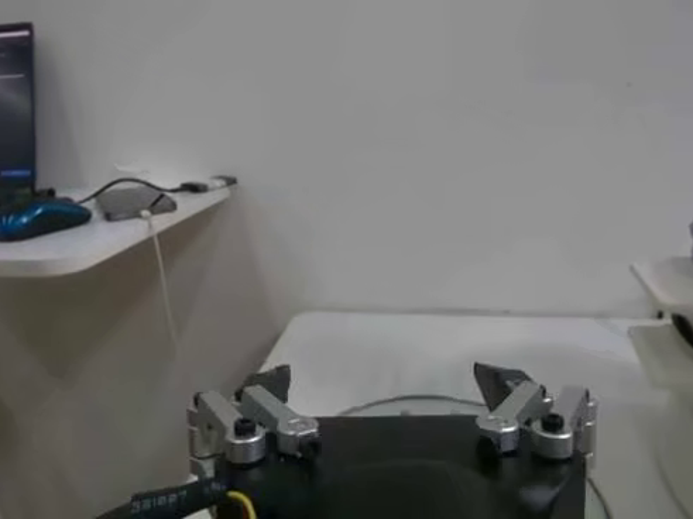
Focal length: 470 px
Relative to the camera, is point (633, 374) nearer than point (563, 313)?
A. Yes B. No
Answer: A.
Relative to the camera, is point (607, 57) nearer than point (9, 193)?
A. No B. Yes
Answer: B.
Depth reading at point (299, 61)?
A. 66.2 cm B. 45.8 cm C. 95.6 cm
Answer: A.
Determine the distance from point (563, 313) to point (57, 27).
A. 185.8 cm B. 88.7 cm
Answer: B.
